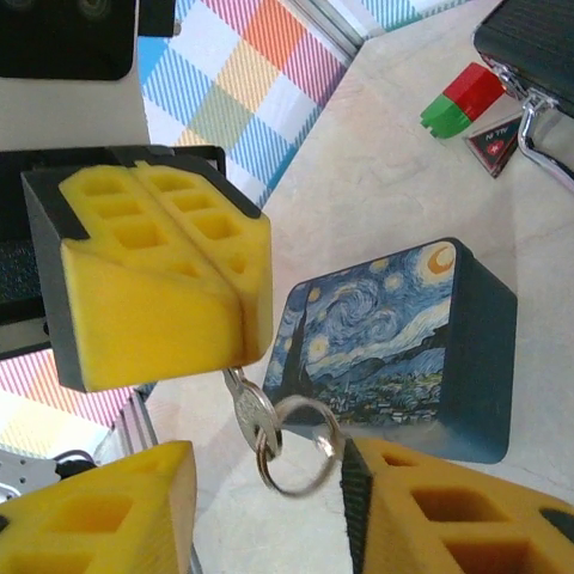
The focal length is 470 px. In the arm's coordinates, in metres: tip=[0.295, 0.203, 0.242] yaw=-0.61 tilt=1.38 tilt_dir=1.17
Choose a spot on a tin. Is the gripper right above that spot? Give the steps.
Tin: at (400, 347)
Spot straight below the gripper: right of the picture
Error right in the picture ~ -0.045 m
Error up in the picture ~ 0.147 m
Picture right, in the arm's axes = (cos(yaw), sin(yaw)) = (cos(-0.61), sin(-0.61)) = (0.820, -0.573)
Picture up, in the arm's axes = (-sin(yaw), cos(yaw)) = (0.573, 0.820)
Move = error right * picture right + error up * picture up = -0.045 * (0.820, -0.573) + 0.147 * (0.573, 0.820) = (0.047, 0.146) m
Target = tip + move = (0.295, 0.203) + (0.047, 0.146) = (0.342, 0.349) m
Distance to move = sqrt(0.047**2 + 0.146**2) = 0.153 m
Lined up (within 0.02 m)? 0.153 >= 0.02, so no
